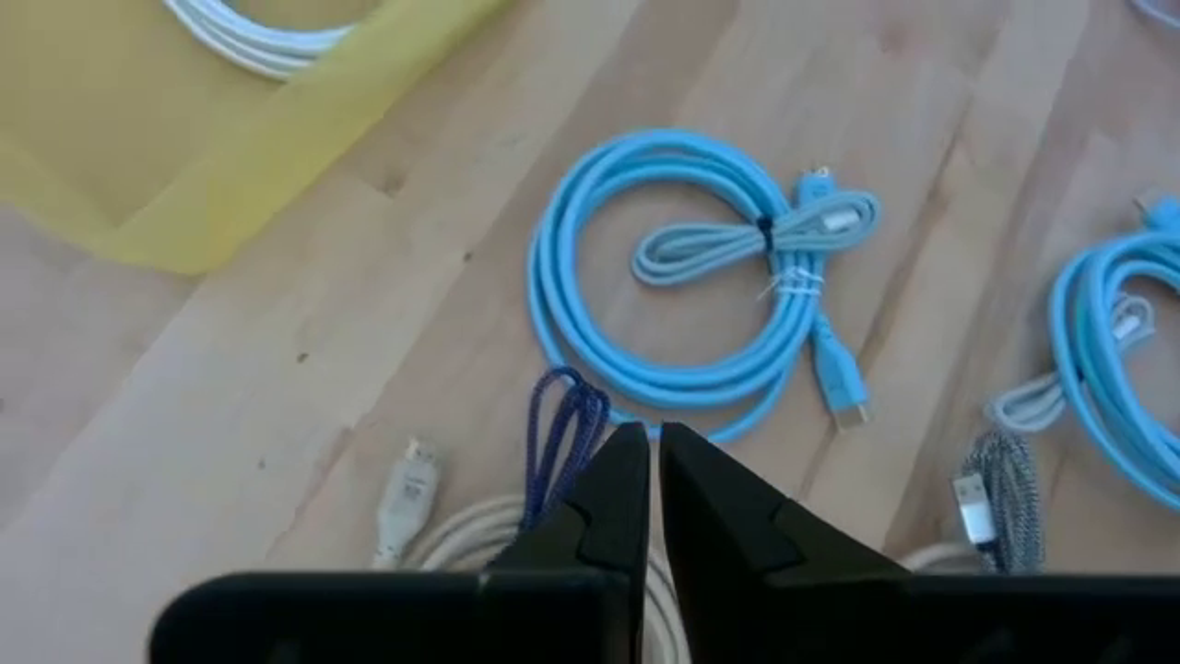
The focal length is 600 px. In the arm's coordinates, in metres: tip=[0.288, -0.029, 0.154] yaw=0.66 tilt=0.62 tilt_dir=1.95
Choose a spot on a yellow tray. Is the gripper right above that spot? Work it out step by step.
Yellow tray: pixel (161, 146)
Going straight down, the gripper lands at: (553, 467)
Error right in the picture ≈ -0.175 m
Error up in the picture ≈ 0.138 m
Picture right, in the arm's axes = (cos(yaw), sin(yaw)) = (cos(0.66), sin(0.66)) = (0.790, 0.613)
Picture up, in the arm's axes = (-sin(yaw), cos(yaw)) = (-0.613, 0.790)
Move = error right * picture right + error up * picture up = -0.175 * (0.790, 0.613) + 0.138 * (-0.613, 0.790) = (-0.223, 0.002) m
Goal = tip + move = (0.288, -0.029) + (-0.223, 0.002) = (0.065, -0.027) m
Length of the move = sqrt((-0.223)^2 + 0.002^2) = 0.223 m
Lined up (within 0.02 m)? 0.223 >= 0.02, so no
